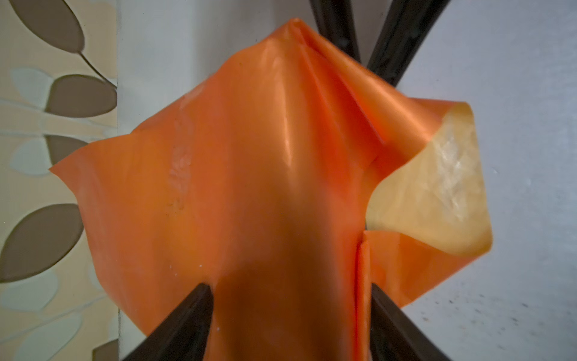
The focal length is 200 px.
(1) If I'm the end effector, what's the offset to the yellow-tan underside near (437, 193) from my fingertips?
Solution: right by 8.2 centimetres; up by 3.3 centimetres; forward by 3.1 centimetres
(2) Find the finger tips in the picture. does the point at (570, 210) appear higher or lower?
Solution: higher
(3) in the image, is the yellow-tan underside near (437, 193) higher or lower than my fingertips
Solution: higher
